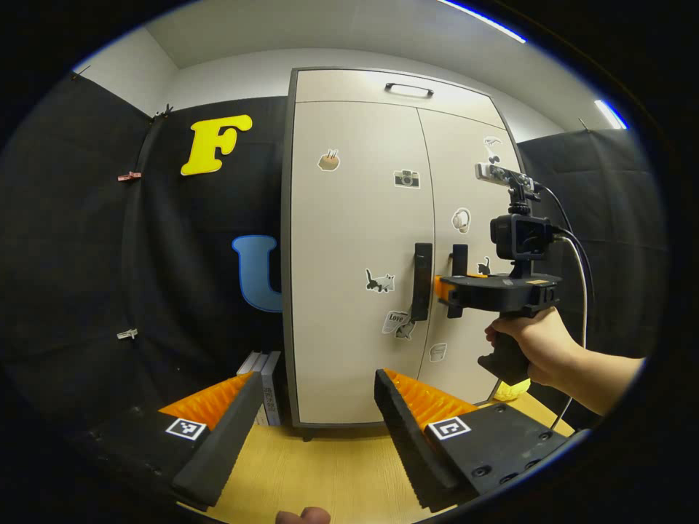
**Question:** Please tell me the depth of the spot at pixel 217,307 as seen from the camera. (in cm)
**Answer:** 75.5 cm

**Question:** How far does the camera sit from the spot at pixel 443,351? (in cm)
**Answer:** 42.7 cm

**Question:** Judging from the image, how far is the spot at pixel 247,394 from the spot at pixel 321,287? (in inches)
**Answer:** 11.6 in

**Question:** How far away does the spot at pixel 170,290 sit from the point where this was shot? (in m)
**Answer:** 0.698 m

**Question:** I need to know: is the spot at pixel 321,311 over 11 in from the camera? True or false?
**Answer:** true

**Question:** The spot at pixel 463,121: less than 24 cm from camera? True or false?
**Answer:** false

